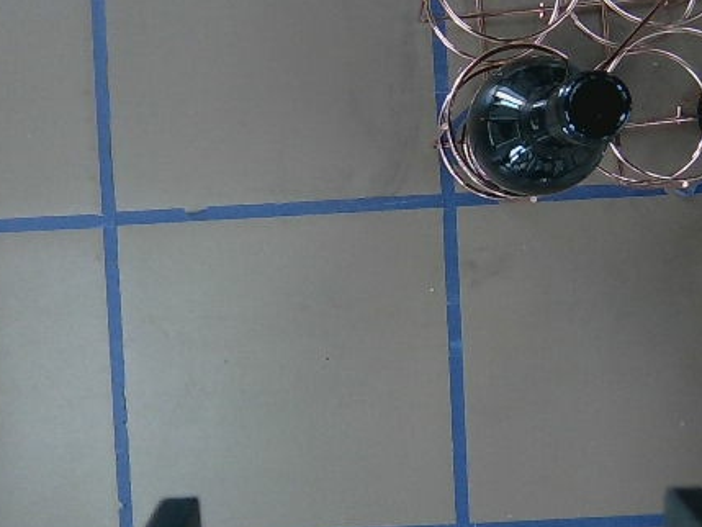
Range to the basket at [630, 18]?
49.4cm

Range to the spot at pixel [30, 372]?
56.4cm

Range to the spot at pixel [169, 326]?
55.7cm

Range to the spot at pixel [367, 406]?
55.4cm

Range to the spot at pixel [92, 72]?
54.4cm

